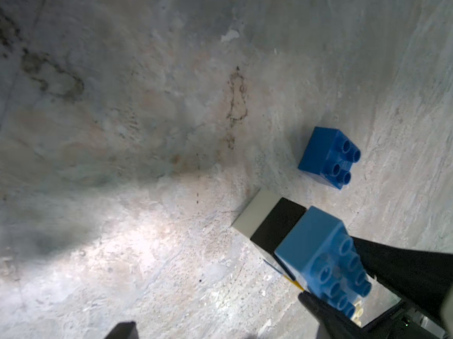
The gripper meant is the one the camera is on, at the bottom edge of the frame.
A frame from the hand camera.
Q: Work out how much the end effector should move sideways and vertically to point at the blue lego brick at (332,154). I need it in inches. Reply in plain English.
A: 2.8 in right and 1.1 in up to line up with the blue lego brick at (332,154).
Q: Distance the end effector must still advance to draw even with the blue lego brick at (332,154)? I need it in inches. Reply in plain English.
A: Looks like 4.0 in.
